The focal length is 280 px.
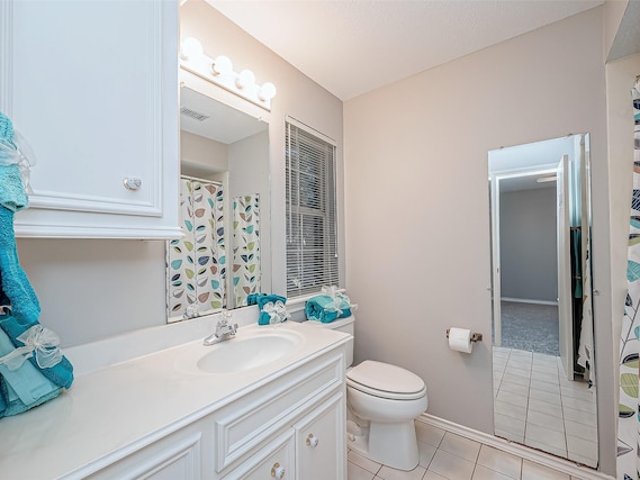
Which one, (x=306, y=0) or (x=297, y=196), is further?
(x=297, y=196)

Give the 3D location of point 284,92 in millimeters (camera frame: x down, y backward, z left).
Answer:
(-926, -1752, 222)

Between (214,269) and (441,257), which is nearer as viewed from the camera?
(214,269)

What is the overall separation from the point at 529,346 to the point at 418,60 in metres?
1.90

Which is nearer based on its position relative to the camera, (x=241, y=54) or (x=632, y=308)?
(x=632, y=308)

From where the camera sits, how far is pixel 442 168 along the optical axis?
1803mm

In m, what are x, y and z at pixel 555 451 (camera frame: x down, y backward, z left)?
(1.13, -1.45, -1.25)

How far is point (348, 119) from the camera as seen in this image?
2.24 metres

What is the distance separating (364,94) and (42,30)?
1.90 metres

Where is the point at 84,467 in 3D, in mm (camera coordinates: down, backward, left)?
(421, -524, 435)

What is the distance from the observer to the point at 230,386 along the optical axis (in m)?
0.81

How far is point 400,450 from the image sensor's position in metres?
1.50

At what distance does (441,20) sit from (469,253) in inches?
51.3

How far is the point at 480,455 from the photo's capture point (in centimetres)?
155

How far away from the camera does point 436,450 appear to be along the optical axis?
5.30 feet

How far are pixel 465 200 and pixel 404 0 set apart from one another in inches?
43.8

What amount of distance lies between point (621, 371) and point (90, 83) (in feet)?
7.00

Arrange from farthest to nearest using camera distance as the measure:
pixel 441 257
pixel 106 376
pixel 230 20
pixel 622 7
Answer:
pixel 441 257 > pixel 230 20 > pixel 622 7 > pixel 106 376

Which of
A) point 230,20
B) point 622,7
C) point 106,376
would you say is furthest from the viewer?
point 230,20

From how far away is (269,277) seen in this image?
1.62 m

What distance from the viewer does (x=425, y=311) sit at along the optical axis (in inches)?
73.3

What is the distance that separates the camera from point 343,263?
2.22m

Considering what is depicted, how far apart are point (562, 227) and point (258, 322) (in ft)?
5.68
